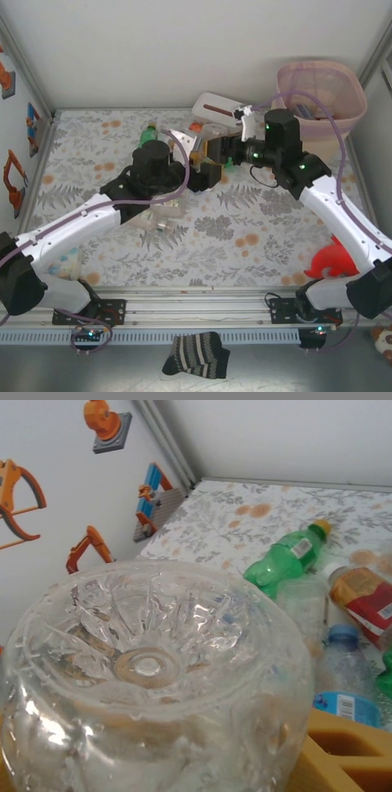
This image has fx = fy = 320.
Q1. Quick check: fingertips to the red-label bottle at pixel (372, 600), along the approach axis, how far? Roughly is fine.
A1. Around 25 cm

Q2. Do we move right or left to line up with the green bottle at pixel (287, 556)?
A2. Right

Q3. Straight-line distance, gripper fingertips to the blue-cap bottle at pixel (342, 637)? Roughly is fine.
A3. Around 36 cm

Q4. Along the direction of approach, how far does the green bottle at pixel (287, 556) lie ahead of the tips? Roughly is fine.
A4. Around 36 cm

Q5. left shift needed to align gripper with the red-label bottle at pixel (372, 600)? True or false?
A5. False

